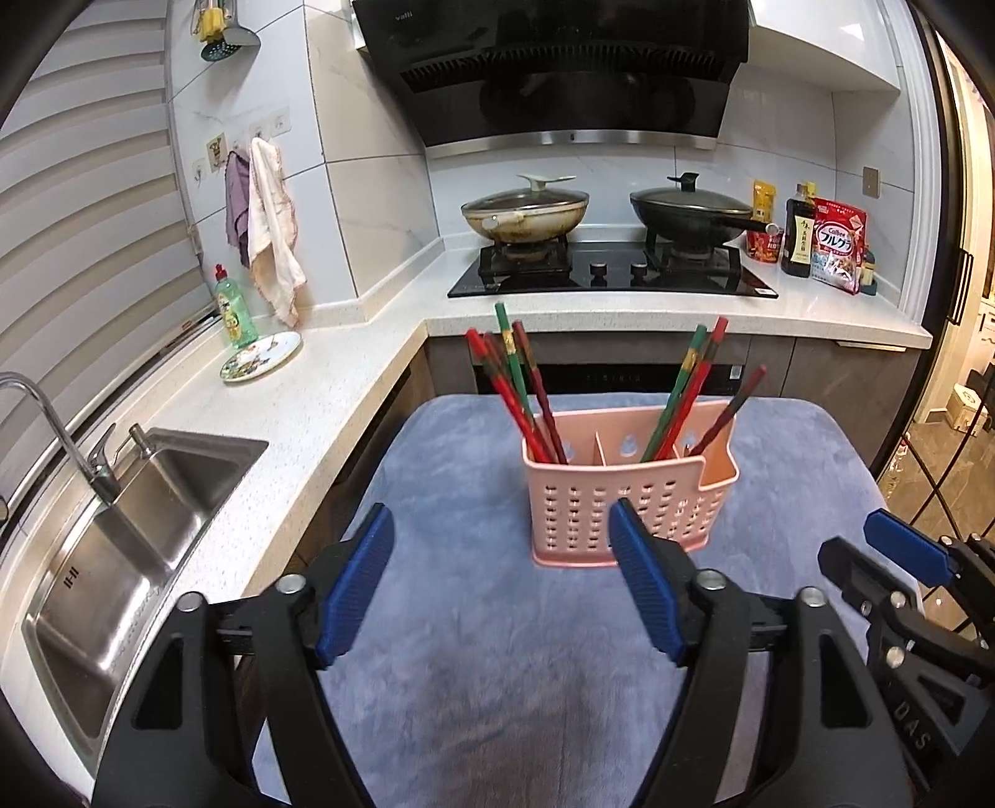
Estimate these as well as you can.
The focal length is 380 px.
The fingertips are 23.6 centimetres off the table.
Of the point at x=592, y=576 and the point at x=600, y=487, the point at x=600, y=487 is higher.
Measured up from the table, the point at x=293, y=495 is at 5.5 centimetres.
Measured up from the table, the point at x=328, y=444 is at 5.5 centimetres.
